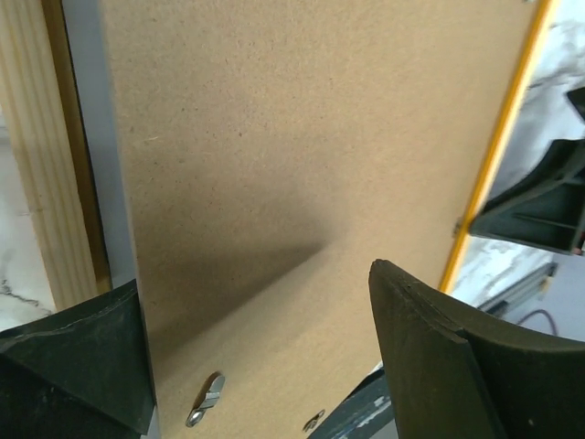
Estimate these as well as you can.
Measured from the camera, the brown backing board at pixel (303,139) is 13 centimeters away.
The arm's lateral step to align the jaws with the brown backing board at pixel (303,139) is 1 centimeter to the right.
